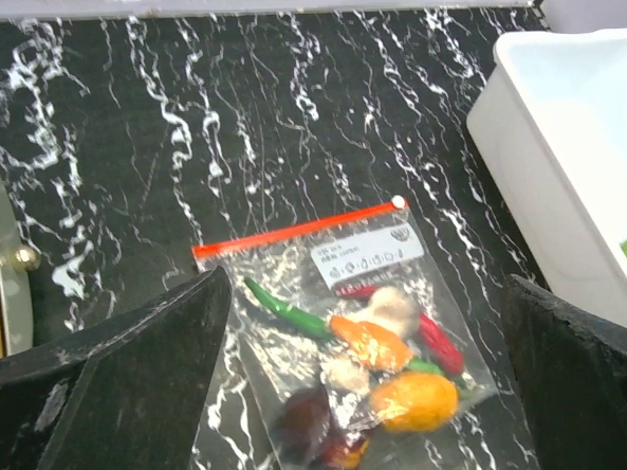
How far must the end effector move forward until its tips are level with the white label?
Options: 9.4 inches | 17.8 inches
9.4 inches
